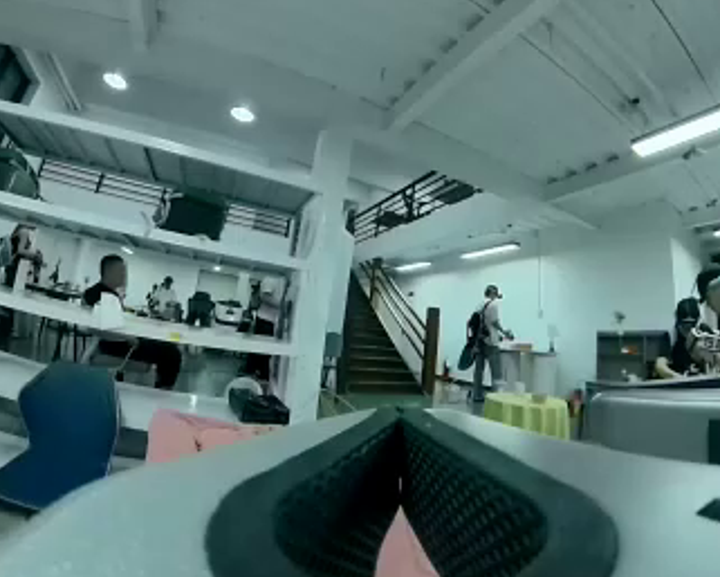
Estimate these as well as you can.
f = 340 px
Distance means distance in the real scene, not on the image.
Please determine how far apart point 205,75 and point 638,288 are. A rough figure will do.
Approx. 481 centimeters
In the actual world, point 508,90 is how far from point 344,81? A rough figure will do.
Approx. 120 centimeters
Of the two, point 344,81 and point 557,14, which is closest to the camera?
Point 557,14
From the camera, how far is point 597,185? A rough figure will do.
Approx. 271 centimeters
